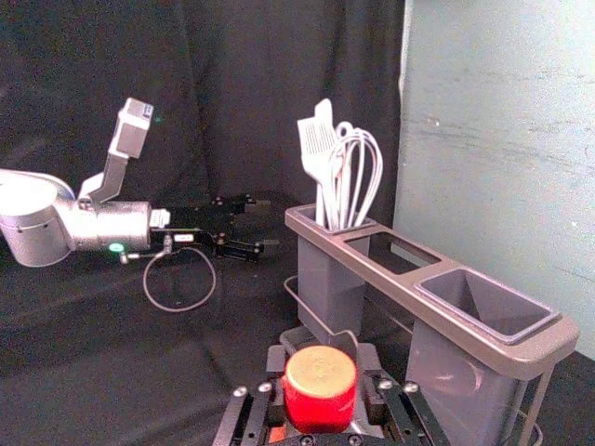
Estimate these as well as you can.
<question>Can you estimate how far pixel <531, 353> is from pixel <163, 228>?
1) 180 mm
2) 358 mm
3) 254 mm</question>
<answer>2)</answer>
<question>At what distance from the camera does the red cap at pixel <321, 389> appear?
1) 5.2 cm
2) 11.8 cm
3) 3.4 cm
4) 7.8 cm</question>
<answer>2)</answer>
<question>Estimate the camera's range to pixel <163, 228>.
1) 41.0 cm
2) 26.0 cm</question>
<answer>1)</answer>
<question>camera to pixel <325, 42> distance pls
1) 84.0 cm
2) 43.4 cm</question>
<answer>1)</answer>
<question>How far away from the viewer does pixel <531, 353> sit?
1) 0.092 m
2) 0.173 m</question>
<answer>2)</answer>
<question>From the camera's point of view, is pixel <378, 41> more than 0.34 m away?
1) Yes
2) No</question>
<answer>1)</answer>
